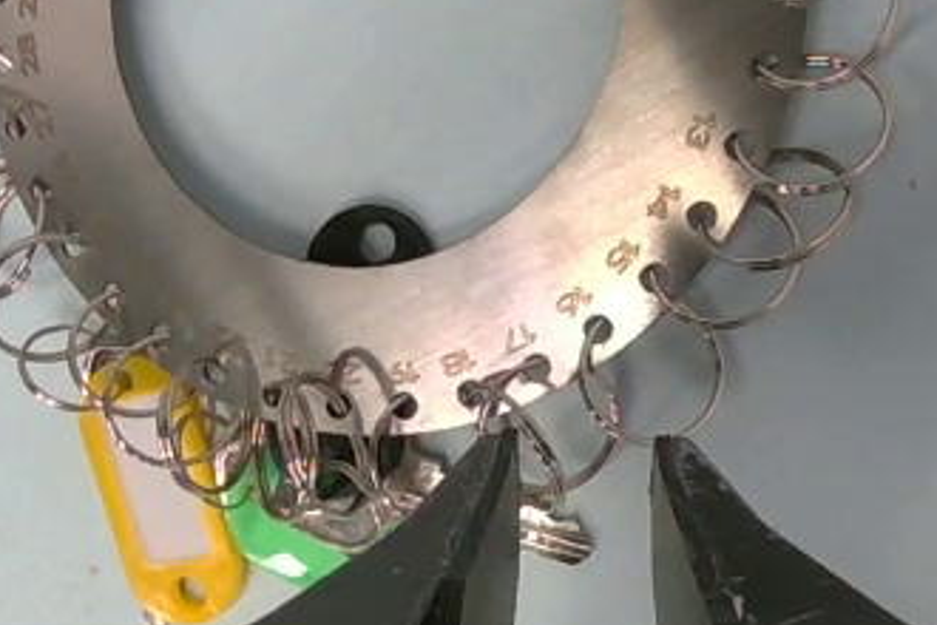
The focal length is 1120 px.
Input: In the camera's view, would moving the gripper a little to the left bring it sideways nearer to the green tag seen at column 268, row 541? Answer in JSON.
Output: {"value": "yes"}
Input: The green tag seen at column 268, row 541 should sit in the middle of the final image. Adding canvas is not allowed, only trimming: which side, right or left? Answer in JSON.
Output: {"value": "right"}
